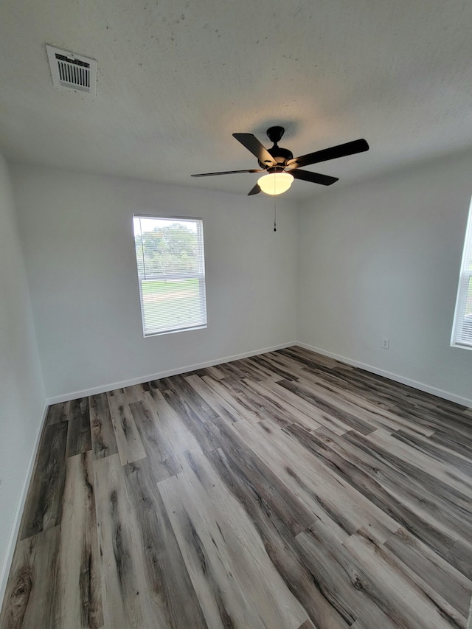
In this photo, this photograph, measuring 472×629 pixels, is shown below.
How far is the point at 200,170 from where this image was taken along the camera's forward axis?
2.70m

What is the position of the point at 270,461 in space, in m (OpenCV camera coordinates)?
(0.26, 1.12, 1.93)

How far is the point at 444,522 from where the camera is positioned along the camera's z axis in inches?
57.6

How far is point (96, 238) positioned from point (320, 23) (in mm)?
2617

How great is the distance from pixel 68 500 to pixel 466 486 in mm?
2629

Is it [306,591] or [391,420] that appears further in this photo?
[391,420]

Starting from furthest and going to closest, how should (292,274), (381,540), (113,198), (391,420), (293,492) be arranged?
(292,274)
(113,198)
(391,420)
(293,492)
(381,540)

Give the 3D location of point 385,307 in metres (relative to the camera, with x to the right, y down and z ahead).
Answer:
(1.89, -0.09, 3.22)

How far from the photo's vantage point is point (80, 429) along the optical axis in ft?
7.80

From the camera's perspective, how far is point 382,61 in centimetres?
128

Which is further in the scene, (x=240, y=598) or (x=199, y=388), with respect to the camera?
(x=199, y=388)

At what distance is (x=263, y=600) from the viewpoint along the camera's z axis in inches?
44.3

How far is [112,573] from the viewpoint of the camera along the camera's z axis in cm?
124

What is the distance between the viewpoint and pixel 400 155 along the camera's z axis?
8.07 feet

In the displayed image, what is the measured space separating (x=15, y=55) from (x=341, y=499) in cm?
296

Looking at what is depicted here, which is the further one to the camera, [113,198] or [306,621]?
[113,198]

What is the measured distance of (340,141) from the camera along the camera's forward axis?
7.04ft

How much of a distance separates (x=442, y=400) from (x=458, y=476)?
1.16m

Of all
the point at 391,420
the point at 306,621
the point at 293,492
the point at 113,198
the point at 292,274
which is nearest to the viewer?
the point at 306,621

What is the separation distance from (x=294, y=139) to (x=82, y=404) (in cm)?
334

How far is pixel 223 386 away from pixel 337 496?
1.76 m

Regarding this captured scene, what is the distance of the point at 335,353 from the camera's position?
13.0ft

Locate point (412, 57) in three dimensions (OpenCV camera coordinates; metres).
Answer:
(0.88, -1.27, 1.26)
